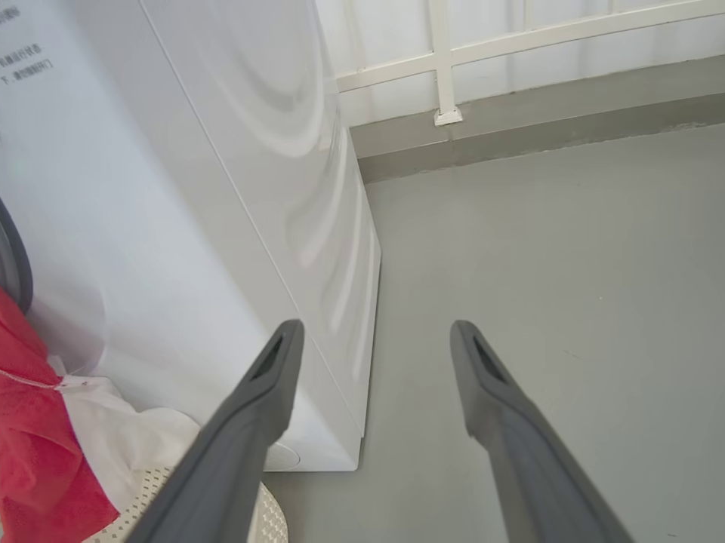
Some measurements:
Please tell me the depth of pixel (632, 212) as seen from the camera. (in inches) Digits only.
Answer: 25.3
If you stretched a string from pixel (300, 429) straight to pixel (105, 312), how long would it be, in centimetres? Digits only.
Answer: 19.7
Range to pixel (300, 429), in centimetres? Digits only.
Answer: 35.5
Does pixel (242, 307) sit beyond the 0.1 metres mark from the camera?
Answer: yes
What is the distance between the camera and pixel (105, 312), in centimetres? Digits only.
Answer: 26.2
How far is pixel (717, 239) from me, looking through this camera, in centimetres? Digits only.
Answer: 54.9
